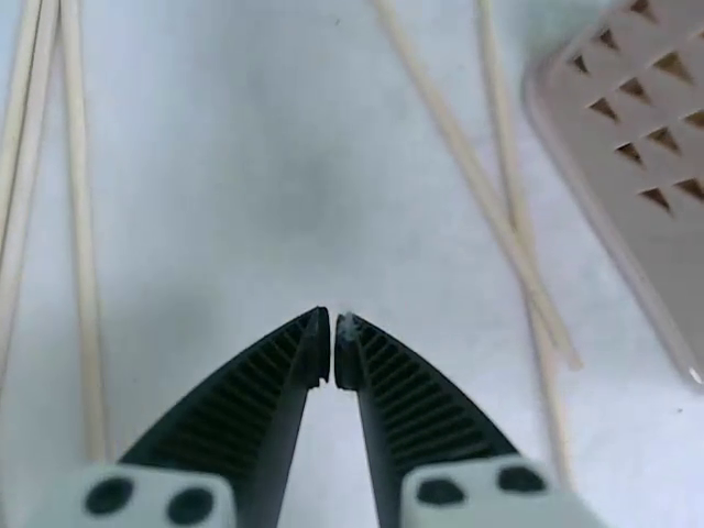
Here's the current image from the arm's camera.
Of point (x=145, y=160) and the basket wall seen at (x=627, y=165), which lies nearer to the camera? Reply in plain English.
The basket wall seen at (x=627, y=165) is closest.
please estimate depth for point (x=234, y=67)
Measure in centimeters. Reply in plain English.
It's roughly 18.9 cm from the lens.
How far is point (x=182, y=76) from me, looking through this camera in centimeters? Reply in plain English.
Around 18.8 cm.
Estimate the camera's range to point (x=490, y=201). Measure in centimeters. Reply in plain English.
The depth is 18.6 cm.
